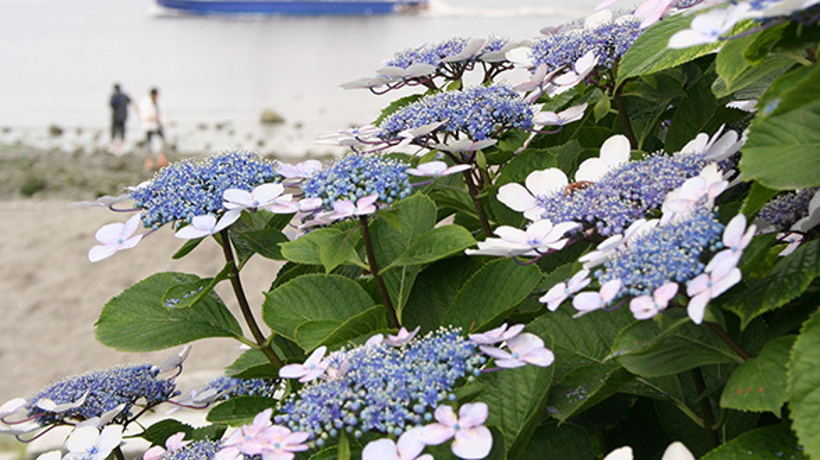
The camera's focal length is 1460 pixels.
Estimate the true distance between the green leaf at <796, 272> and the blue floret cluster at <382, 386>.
Approx. 22.9 centimetres.
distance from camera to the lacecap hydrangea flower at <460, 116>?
Approx. 79.9 centimetres.
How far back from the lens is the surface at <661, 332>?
Approx. 77.9 centimetres.
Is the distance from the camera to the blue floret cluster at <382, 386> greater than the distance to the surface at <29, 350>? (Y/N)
N.
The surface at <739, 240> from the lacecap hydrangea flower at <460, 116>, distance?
Approx. 16.4 centimetres.
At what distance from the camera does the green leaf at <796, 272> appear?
Approx. 77.9 centimetres.
